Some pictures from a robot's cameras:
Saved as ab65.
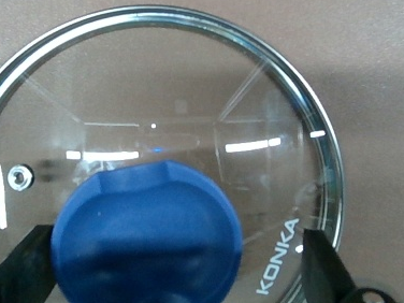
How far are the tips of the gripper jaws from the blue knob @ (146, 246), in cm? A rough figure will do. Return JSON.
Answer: {"result_cm": 4}
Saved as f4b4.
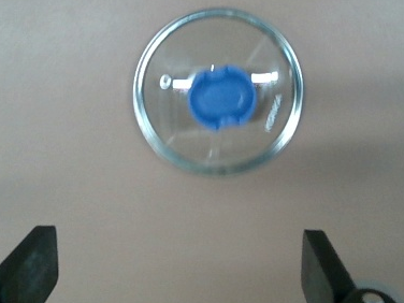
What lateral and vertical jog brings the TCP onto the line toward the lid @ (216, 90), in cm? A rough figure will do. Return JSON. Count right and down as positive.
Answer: {"right_cm": 2, "down_cm": -5}
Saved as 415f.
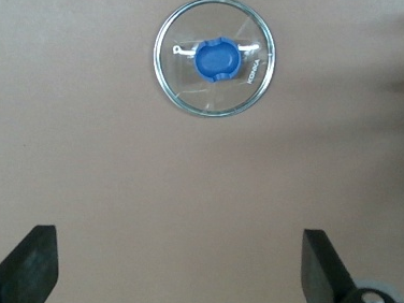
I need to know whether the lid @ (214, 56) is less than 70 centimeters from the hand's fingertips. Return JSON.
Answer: {"result": true}
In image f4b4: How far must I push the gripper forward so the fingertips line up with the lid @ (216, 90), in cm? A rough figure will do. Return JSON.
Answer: {"result_cm": 22}
